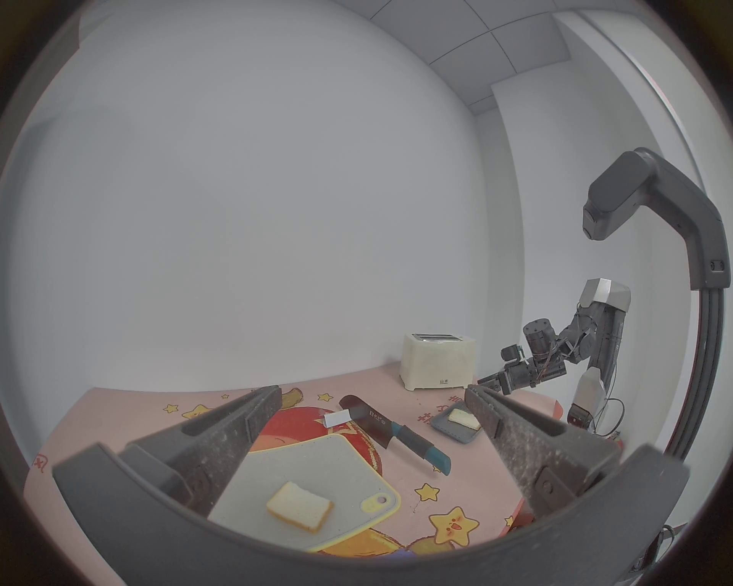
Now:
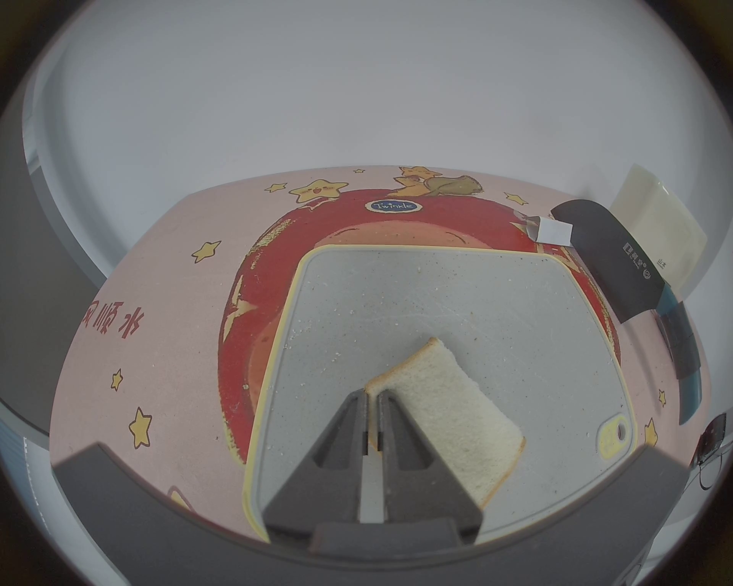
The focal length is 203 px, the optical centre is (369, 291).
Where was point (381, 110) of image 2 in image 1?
[341, 185]
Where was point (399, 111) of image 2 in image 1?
[357, 186]
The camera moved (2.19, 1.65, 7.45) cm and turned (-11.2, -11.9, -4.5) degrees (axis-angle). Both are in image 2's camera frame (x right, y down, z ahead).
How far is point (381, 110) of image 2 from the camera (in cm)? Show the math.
Same point in image 1: (341, 185)
Lens distortion: too large to triangulate
Estimated depth ≈ 30.1 cm
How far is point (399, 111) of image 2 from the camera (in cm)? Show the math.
Same point in image 1: (357, 186)
Lens distortion: too large to triangulate
Estimated depth ≈ 30.3 cm
